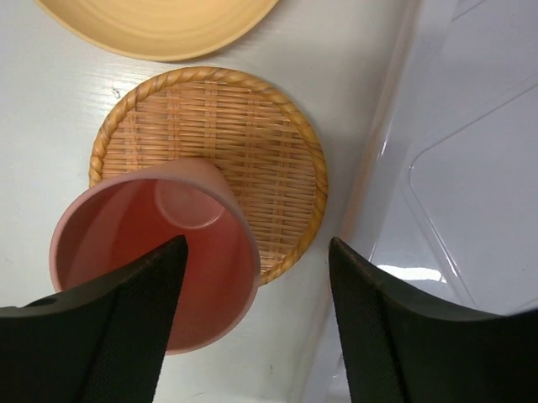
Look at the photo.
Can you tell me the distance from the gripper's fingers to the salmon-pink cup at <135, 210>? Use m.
About 0.117 meters.
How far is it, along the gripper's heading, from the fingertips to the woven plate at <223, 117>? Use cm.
About 12.0 centimeters.
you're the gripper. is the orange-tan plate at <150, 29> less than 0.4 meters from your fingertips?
Yes.
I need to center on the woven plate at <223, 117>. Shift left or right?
Left.
